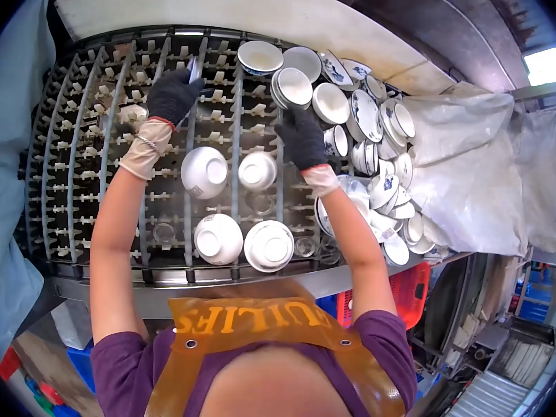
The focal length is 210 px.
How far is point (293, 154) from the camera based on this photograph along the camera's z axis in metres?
0.389

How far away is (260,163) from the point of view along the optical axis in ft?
1.310

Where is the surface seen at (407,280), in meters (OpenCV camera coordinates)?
(0.655, 0.367, 0.892)

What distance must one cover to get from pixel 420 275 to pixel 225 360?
1011mm

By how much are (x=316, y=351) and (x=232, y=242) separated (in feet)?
0.901

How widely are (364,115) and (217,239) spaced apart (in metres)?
0.491

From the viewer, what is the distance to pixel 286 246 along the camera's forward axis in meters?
0.446

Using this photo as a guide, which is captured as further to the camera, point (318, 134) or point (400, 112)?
point (400, 112)

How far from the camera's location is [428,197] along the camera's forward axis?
0.538m

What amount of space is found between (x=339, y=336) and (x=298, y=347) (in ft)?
0.229

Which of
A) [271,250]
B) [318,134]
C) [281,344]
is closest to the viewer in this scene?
[281,344]

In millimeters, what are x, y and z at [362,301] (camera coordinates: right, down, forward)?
(133, 147, 299)

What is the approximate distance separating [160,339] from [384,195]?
1.770ft

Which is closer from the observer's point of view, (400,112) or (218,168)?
(218,168)

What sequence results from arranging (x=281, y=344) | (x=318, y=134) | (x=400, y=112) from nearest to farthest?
(x=281, y=344)
(x=318, y=134)
(x=400, y=112)

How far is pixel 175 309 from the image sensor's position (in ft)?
0.897

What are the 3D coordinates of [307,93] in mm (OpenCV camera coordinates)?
(69, -275, 456)

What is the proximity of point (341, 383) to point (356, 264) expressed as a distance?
0.809 feet

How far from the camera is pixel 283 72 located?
1.373ft

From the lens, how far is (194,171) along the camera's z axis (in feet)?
1.275

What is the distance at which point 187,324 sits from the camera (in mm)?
237

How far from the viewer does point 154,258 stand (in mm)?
901
